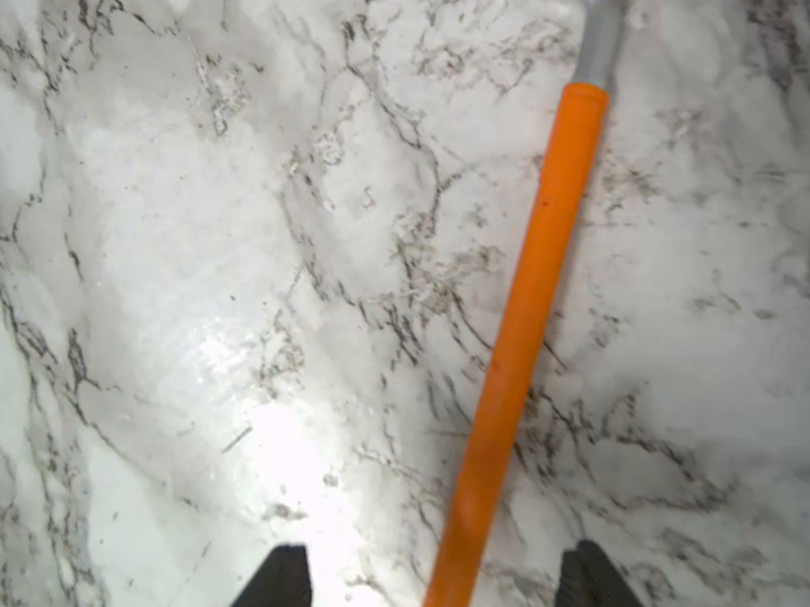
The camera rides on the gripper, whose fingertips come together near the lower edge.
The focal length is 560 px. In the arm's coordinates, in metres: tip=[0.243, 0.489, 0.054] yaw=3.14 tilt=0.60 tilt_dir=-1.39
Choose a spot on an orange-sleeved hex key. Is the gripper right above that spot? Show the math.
Orange-sleeved hex key: pixel (520, 316)
Where the gripper would land: (458, 527)
Gap right in the image ≈ 0.015 m
Gap up in the image ≈ 0.045 m
Image right, in the arm's axes = (cos(yaw), sin(yaw)) = (cos(3.14), sin(3.14)) = (-1.000, 0.002)
Image up, in the arm's axes = (-sin(yaw), cos(yaw)) = (-0.002, -1.000)
Move = gap right × image right + gap up × image up = 0.015 × (-1.000, 0.002) + 0.045 × (-0.002, -1.000) = (-0.015, -0.045) m
Goal = tip + move = (0.243, 0.489) + (-0.015, -0.045) = (0.228, 0.444) m
Length of the move = √((-0.015)² + (-0.045)²) = 0.047 m
Lined up (within 0.02 m)? 0.047 ≥ 0.02, so no
